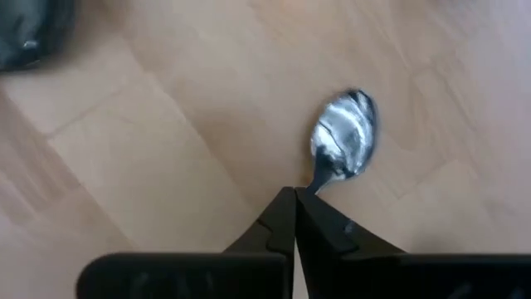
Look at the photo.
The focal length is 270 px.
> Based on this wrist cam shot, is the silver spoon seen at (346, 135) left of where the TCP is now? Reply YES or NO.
NO
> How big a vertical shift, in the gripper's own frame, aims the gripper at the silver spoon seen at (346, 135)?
Up: 0.025 m
